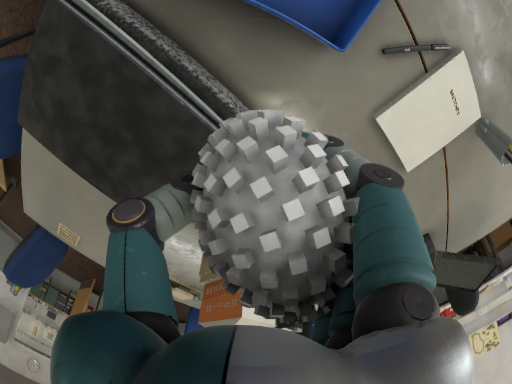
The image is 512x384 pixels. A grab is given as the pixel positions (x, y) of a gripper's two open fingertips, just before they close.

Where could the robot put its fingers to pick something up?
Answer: [[415, 37], [417, 56]]

